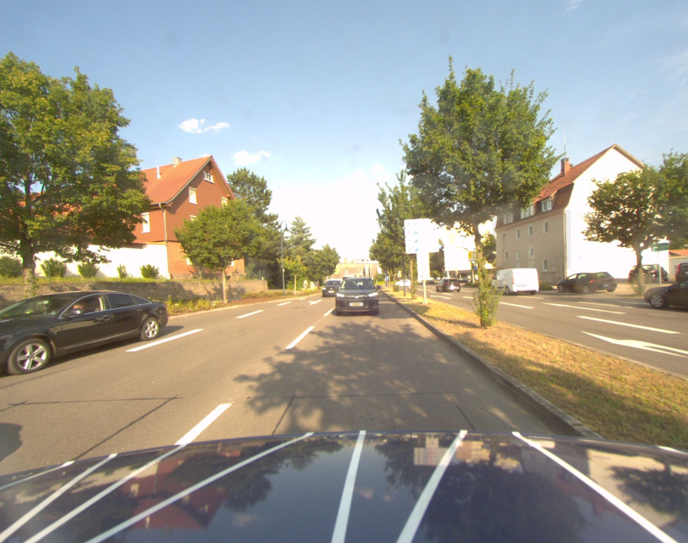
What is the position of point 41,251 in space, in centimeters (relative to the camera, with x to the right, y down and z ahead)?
(-1029, -67, 1095)

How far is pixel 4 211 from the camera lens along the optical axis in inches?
364

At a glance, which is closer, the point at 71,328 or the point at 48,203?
the point at 71,328

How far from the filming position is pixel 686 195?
1324 cm

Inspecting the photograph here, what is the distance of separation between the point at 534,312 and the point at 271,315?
1194 cm

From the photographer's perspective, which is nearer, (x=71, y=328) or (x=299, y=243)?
(x=71, y=328)

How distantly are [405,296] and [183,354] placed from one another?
58.6 feet

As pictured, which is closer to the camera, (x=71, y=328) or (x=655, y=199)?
(x=71, y=328)

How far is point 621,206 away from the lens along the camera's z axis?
1720 cm

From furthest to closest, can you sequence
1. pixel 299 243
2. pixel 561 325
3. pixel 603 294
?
1. pixel 299 243
2. pixel 603 294
3. pixel 561 325

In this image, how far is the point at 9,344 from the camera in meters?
5.61

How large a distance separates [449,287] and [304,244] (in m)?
23.8

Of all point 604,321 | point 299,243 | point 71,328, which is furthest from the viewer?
point 299,243

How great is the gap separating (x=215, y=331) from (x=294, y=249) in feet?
120

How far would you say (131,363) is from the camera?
22.3ft

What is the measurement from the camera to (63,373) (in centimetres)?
621

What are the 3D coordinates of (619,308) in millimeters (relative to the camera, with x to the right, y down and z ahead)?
(11793, 1573, 11933)

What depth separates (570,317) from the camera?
33.8 feet

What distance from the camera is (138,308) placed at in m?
8.44

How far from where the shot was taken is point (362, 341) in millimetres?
7768

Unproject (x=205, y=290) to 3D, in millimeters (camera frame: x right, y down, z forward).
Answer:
(-11951, 1708, 26830)

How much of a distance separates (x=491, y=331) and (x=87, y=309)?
993cm

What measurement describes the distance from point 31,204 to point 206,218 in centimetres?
872
